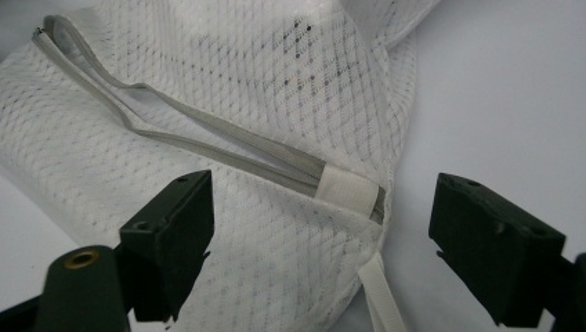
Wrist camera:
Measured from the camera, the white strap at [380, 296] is 3.8 in away.
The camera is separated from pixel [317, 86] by 5.6 in.
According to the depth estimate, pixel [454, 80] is 7.5 in from the camera.
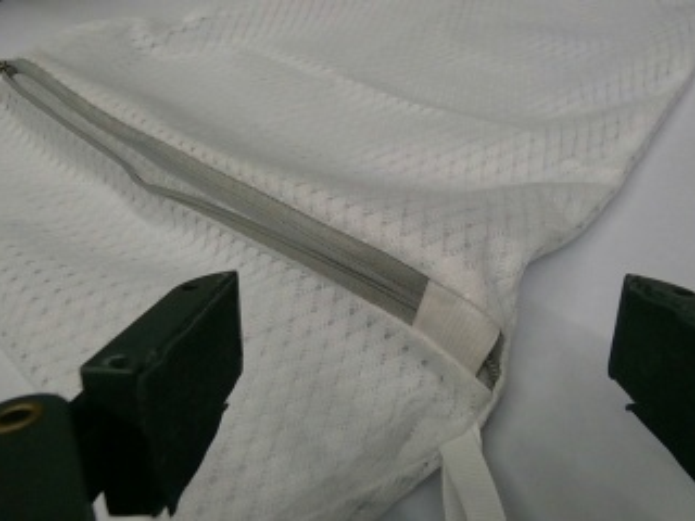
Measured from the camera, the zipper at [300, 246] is 6.2 in away.
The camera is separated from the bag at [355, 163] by 7.8 in.
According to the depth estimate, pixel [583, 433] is 4.7 in from the camera.
